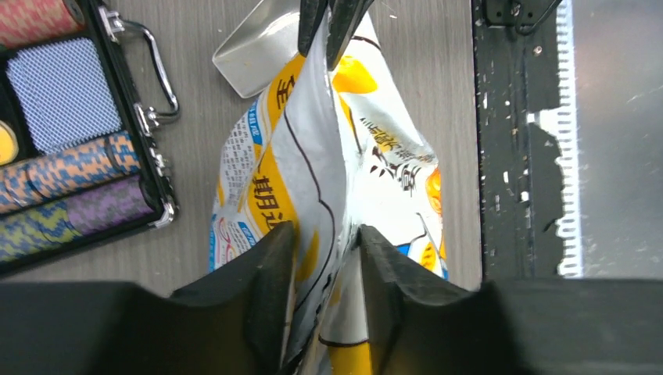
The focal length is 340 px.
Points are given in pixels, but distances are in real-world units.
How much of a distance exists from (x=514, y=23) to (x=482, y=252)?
277 millimetres

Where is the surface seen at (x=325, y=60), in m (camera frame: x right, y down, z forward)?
(-0.002, -0.045, 0.119)

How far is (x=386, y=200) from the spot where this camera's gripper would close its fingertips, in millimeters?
39

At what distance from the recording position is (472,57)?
0.399 metres

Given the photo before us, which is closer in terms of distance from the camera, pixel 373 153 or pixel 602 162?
pixel 373 153

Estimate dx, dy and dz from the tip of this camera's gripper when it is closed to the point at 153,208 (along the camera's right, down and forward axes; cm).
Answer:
(-16.6, 0.1, 17.1)

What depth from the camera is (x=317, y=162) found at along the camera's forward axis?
0.416ft

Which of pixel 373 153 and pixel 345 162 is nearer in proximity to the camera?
pixel 345 162

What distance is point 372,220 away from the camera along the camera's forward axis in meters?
0.160

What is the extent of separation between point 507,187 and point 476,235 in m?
0.069

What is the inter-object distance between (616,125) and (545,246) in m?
0.180

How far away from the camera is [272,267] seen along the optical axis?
0.097m

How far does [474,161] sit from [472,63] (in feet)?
0.382

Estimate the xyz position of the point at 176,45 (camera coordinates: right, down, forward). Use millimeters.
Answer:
(-165, -152, 357)

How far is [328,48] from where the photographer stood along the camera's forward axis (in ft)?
0.387

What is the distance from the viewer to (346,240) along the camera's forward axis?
0.128 m

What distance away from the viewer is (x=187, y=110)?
14.12 inches

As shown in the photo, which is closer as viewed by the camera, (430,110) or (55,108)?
(55,108)

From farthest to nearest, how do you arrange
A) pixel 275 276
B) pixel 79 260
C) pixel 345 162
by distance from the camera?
pixel 79 260 > pixel 345 162 > pixel 275 276

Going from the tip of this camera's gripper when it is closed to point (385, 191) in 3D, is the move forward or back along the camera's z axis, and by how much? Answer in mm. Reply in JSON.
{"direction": "forward", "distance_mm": 20}

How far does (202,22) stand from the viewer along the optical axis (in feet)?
1.182

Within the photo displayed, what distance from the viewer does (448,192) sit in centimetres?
39.6

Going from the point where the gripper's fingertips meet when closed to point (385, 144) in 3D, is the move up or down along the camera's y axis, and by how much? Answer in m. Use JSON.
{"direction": "up", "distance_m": 0.040}

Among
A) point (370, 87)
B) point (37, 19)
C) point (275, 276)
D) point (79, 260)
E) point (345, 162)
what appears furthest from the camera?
point (79, 260)

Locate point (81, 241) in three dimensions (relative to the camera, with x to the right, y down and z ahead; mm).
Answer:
(-236, 50, 316)

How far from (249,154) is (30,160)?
0.842ft

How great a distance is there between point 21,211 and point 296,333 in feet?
1.087
